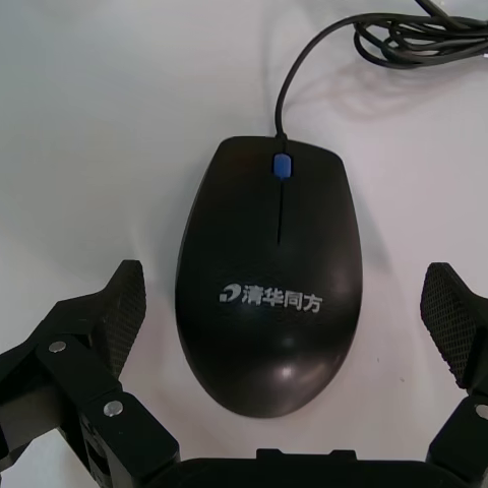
Q1. To grasp the black mouse, what opening width is needed, in centimetres? Roughly is fine. Don't use digits.
A1. Six centimetres

Q2. Distance of the black mouse from the lens, in centimetres? Roughly is fine. Don't use digits.
A2. Fifteen centimetres

